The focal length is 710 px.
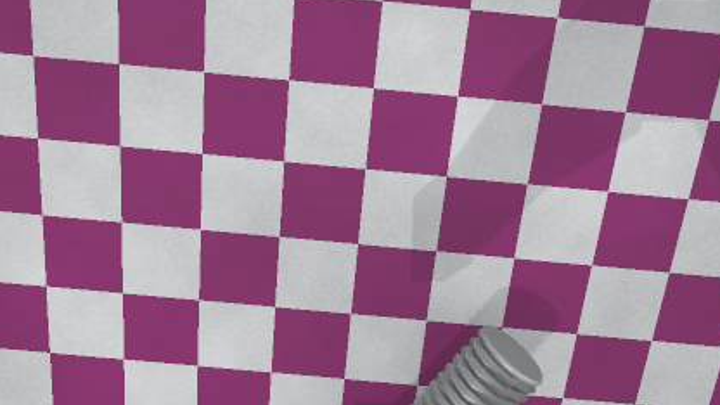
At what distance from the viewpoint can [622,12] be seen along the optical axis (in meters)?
0.162

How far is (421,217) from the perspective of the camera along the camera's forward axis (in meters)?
0.180

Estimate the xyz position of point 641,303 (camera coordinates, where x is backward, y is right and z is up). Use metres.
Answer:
(-0.187, 0.074, -0.027)

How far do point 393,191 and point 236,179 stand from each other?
1.56 inches

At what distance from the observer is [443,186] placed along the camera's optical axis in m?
0.177

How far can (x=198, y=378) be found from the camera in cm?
19.7

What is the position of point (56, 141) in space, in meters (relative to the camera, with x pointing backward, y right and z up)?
(-0.174, -0.075, 0.015)

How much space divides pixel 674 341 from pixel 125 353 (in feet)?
0.488

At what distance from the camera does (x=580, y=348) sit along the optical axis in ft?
0.631

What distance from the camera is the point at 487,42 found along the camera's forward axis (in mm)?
165

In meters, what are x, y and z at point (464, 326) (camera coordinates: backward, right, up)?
(-0.190, 0.028, -0.033)

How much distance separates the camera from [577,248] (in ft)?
0.598

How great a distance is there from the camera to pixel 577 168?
0.175m

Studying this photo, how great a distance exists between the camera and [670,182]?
0.176 meters
